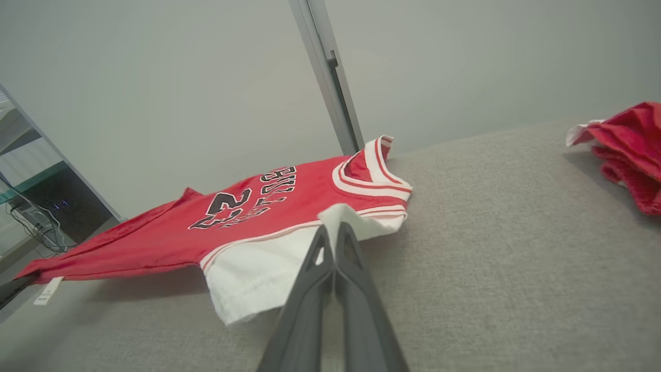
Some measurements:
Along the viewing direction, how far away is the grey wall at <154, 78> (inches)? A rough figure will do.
Approx. 27 inches.
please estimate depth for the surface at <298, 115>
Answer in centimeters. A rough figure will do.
Approx. 68 centimeters.
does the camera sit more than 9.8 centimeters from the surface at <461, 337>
Yes.
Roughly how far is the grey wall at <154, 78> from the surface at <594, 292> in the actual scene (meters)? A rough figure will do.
Approx. 0.93 meters.
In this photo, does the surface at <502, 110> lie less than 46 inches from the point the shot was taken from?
Yes.
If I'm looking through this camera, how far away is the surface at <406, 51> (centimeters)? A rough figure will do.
Approx. 55 centimeters.
